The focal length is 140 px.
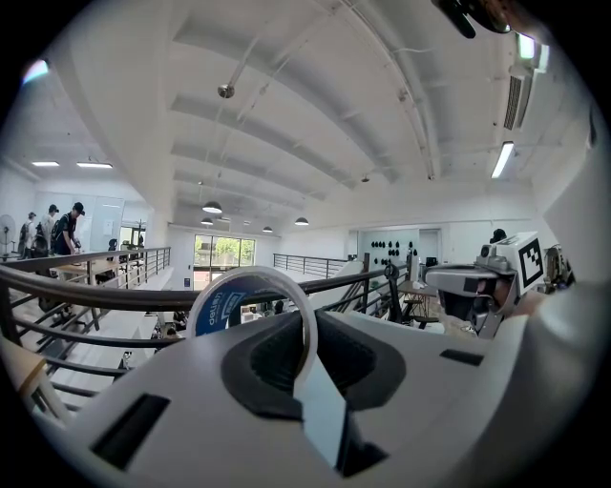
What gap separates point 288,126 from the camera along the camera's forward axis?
2507mm

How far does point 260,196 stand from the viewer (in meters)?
5.376

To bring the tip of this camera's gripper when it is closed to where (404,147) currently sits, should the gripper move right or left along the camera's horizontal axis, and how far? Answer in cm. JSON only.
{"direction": "right", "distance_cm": 215.0}

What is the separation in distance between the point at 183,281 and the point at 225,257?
231.0 centimetres

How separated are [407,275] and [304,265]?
394.8 cm

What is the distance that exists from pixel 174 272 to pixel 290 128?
7177mm

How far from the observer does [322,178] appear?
452.6 cm

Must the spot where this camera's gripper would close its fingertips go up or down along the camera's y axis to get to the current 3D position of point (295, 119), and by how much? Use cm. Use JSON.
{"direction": "up", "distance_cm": 248.9}

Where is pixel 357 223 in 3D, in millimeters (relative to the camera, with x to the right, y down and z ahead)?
(1785, -675, 4808)

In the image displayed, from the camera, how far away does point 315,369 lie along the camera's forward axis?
1.474 ft

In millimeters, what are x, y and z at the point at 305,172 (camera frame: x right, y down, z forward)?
(-34, -2216, 4212)

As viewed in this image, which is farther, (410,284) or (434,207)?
(434,207)

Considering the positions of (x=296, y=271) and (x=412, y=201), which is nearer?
(x=412, y=201)

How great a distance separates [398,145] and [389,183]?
155.6 centimetres

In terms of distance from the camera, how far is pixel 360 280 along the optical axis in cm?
136.6

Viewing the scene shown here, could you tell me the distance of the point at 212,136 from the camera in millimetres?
2538

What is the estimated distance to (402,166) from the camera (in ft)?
10.319

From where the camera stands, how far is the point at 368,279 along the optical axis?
59.12 inches

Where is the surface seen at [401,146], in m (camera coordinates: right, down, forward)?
(2.081, -2.117, 2.448)

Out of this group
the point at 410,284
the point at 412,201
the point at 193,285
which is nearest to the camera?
the point at 410,284

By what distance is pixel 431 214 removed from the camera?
314.4 cm

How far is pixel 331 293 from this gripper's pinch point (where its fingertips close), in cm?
350.9

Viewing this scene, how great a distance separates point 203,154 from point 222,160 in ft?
1.808

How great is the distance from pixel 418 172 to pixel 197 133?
5764 millimetres

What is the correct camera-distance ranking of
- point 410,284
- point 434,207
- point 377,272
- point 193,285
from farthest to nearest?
point 193,285 → point 434,207 → point 410,284 → point 377,272

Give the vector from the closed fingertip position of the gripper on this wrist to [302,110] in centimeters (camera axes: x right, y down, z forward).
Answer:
(-8.0, -248.8, 196.0)

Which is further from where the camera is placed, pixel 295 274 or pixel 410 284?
pixel 295 274
